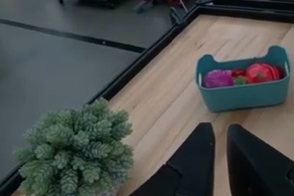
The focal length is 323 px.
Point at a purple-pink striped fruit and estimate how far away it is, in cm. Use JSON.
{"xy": [218, 80], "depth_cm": 54.4}
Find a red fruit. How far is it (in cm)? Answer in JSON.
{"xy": [262, 73], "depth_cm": 53.0}
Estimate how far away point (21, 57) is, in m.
2.73
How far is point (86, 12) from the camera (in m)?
3.21
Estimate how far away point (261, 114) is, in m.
0.52
